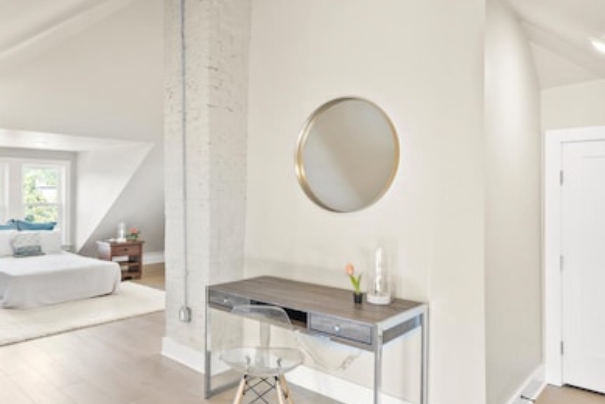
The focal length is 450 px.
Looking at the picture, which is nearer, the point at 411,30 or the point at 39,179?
the point at 411,30

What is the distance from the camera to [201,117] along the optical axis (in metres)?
3.40

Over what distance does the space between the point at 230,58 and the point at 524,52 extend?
204cm

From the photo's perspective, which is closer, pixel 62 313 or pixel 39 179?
pixel 62 313

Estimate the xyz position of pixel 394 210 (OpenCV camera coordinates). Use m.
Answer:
(0.54, 0.06, 2.89)

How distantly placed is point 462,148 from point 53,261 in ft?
17.9

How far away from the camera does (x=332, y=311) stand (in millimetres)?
2463

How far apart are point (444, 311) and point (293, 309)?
85 centimetres

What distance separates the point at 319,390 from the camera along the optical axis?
3.20 m

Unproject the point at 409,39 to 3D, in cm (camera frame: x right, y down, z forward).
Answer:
(62, -97, 284)

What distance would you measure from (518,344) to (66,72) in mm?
4640

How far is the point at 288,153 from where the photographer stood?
11.1ft

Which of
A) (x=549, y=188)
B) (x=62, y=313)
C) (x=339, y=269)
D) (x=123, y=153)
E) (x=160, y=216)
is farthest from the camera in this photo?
(x=160, y=216)

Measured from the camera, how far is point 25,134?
16.8 feet

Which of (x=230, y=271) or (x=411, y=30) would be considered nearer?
(x=411, y=30)

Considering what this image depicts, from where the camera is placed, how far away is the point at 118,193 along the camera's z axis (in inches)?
273

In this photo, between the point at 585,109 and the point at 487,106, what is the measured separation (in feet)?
4.40

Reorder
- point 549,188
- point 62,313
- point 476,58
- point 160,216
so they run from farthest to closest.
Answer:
point 160,216
point 62,313
point 549,188
point 476,58

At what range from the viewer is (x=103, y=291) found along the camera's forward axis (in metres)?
5.82

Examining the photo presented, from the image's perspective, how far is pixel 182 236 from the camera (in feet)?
11.6

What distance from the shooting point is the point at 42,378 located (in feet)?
10.3

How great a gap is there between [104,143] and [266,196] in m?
3.85

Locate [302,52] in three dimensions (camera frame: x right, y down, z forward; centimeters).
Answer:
(-2, -109, 331)
